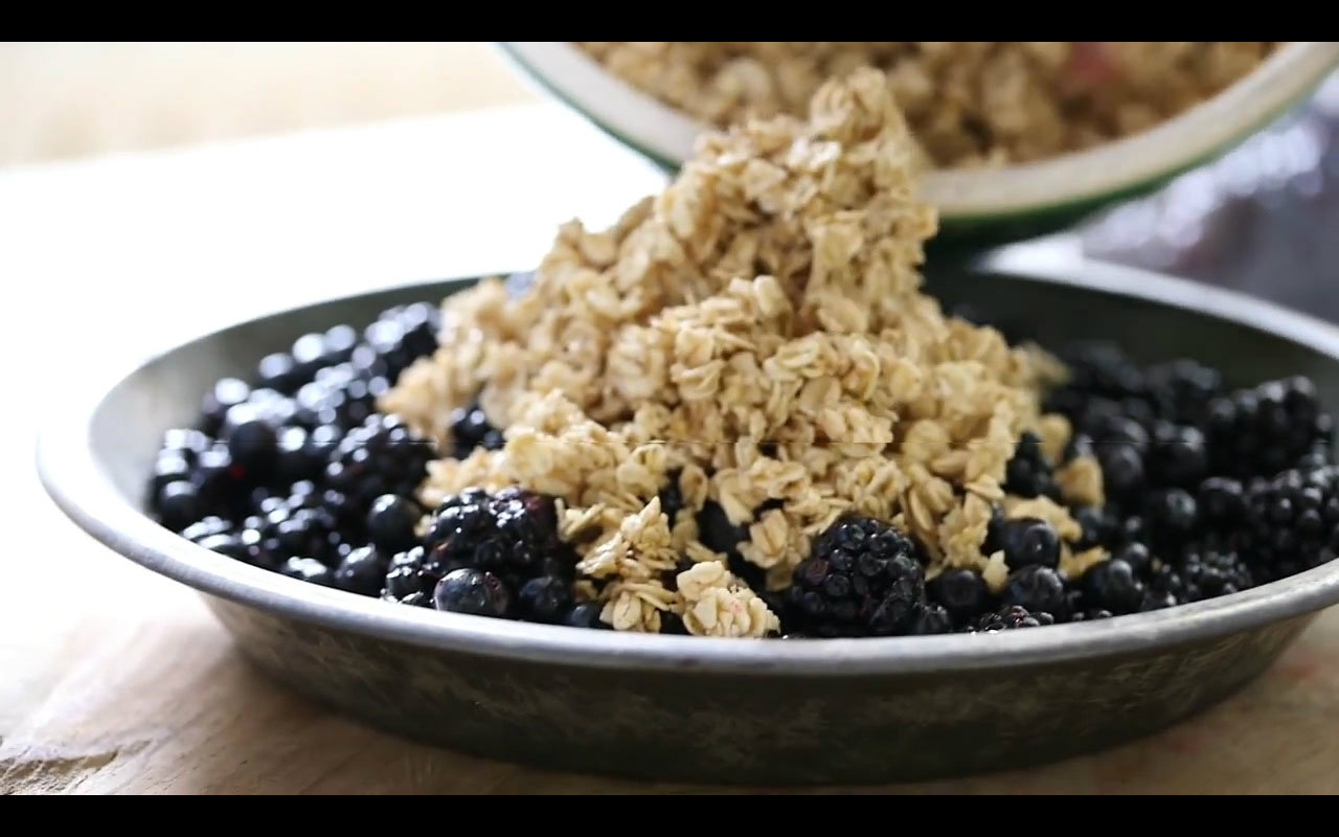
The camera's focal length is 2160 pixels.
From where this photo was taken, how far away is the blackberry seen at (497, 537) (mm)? 354
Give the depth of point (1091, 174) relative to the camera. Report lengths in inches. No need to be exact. 18
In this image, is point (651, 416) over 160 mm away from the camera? Yep
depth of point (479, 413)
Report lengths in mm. 412
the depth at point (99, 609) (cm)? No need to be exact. 41
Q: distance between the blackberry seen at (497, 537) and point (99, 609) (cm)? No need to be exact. 10
